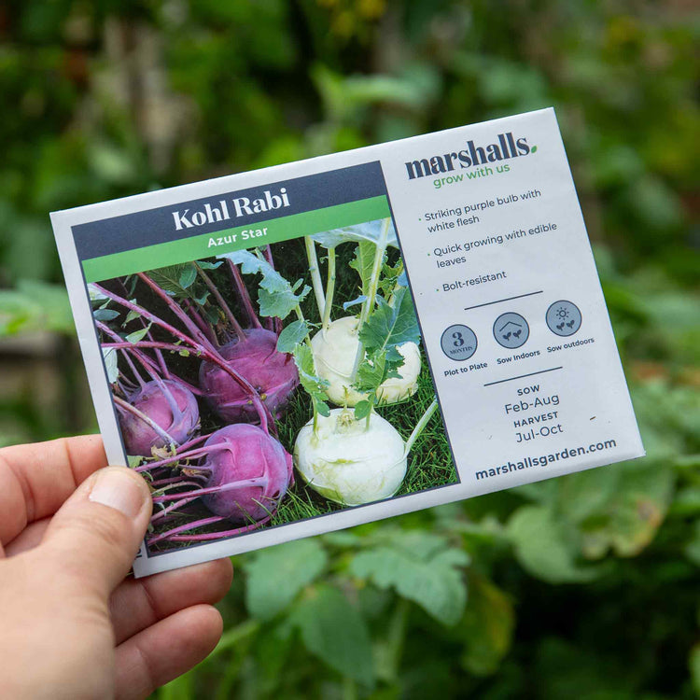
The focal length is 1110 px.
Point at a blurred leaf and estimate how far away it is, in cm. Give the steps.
Pixel: (419, 575)
Endpoints: (357, 553), (466, 591)
Span in pixels = sqrt((466 - 357)^2 + (591 - 553)^2) = 115 px
Physical span: about 6.0 cm
Depth = focal length * physical span / span in pixels = 1110 * 6.0 / 115 = 57.9 cm
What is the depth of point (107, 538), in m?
0.505
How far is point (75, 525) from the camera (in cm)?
50.4
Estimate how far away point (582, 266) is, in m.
0.551
